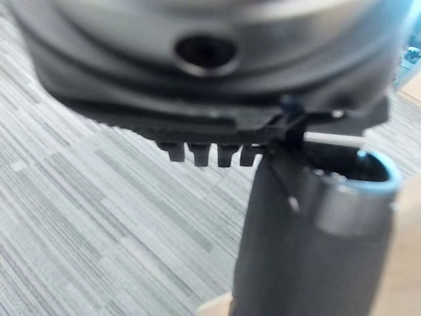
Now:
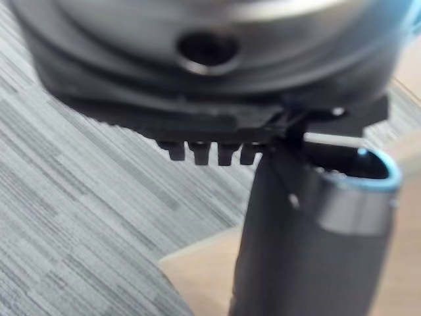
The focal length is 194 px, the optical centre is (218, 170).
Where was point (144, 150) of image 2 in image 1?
[178, 190]
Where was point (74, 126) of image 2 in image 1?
[117, 172]
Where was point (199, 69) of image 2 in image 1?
moved
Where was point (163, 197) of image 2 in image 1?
[197, 236]
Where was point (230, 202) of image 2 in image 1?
hidden
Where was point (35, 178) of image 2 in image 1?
[83, 222]
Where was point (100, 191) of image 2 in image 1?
[140, 232]
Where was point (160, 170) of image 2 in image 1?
[193, 210]
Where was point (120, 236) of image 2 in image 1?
[158, 280]
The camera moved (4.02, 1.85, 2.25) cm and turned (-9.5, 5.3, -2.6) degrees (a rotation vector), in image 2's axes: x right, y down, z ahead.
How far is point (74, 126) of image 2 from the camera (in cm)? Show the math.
Same point in image 1: (117, 172)
Lens distortion: small
With the camera's turn undone = (117, 172) rotated by (9.5, -5.3, 2.6) degrees = (92, 133)
Shift in x = 92 - 74 = 18 px
Pixels from centre = 92 - 218 = -126 px
Depth = (focal length × move right - pixels from centre × move ahead) / shift = (194 × 4.02 - (-126) × 2.25) / 18 = (779.88 - (-283.5)) / 18 = 1063.38 / 18 = 59.1 cm
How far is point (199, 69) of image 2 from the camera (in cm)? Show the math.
Same point in image 1: it moved, so can't triangulate
Depth ≈ 4.6 cm
